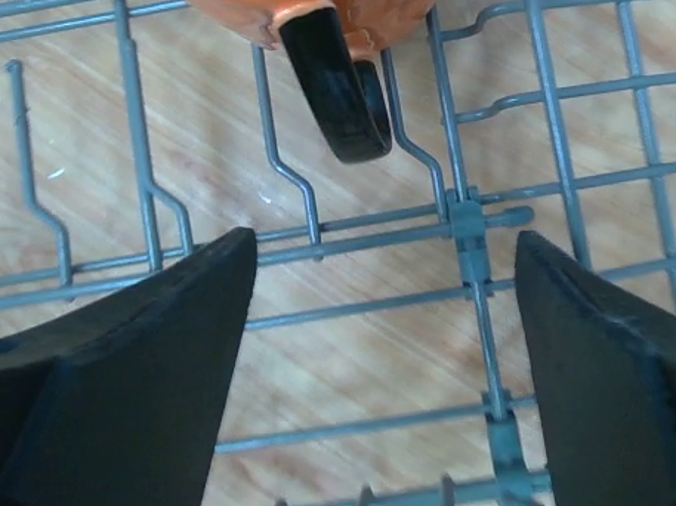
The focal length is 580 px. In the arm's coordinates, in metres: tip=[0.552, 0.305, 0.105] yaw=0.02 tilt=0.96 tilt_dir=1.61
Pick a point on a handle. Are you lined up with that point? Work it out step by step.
Handle: pixel (342, 90)
Where the gripper would land, going straight down: (392, 240)
Gap right in the picture ~ -0.007 m
Gap up in the picture ~ 0.035 m
Picture right, in the arm's axes = (cos(yaw), sin(yaw)) = (cos(0.02), sin(0.02)) = (1.000, 0.020)
Picture up, in the arm's axes = (-sin(yaw), cos(yaw)) = (-0.020, 1.000)
Move = gap right * picture right + gap up * picture up = -0.007 * (1.000, 0.020) + 0.035 * (-0.020, 1.000) = (-0.008, 0.035) m
Goal = tip + move = (0.552, 0.305) + (-0.008, 0.035) = (0.544, 0.340) m
Length of the move = sqrt((-0.008)**2 + 0.035**2) = 0.036 m
Lined up (within 0.02 m)? 0.036 >= 0.02, so no
